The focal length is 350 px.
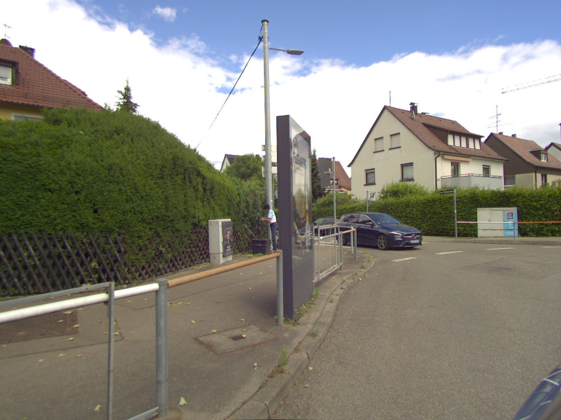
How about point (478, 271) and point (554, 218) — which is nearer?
point (478, 271)

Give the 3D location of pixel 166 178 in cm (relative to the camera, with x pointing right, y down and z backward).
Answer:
(-226, -60, -684)

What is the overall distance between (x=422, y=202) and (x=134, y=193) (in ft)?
69.6

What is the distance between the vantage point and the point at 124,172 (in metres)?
5.94

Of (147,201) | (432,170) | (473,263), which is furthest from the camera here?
(432,170)

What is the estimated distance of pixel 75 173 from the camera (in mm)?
5484

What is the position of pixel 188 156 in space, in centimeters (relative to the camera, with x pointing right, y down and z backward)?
(-202, -114, -762)

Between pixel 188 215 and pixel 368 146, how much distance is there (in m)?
28.8

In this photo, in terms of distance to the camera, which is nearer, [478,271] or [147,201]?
[147,201]

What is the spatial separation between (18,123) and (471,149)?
108 feet

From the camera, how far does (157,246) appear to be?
22.5 ft

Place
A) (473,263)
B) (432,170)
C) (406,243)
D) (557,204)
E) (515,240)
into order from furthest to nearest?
(432,170)
(557,204)
(515,240)
(406,243)
(473,263)

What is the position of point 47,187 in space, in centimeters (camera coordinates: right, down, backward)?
(-361, -33, -534)

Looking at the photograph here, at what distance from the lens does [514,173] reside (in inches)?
1522

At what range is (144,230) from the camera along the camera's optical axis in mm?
6279

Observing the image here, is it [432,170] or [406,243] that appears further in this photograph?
[432,170]

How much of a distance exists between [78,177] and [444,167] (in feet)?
93.0

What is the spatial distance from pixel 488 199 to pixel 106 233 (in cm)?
2078

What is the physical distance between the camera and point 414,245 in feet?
49.6

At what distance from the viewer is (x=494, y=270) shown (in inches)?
346

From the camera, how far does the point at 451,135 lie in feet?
99.6

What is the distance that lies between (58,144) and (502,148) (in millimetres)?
44426

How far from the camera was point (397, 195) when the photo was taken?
2584 cm
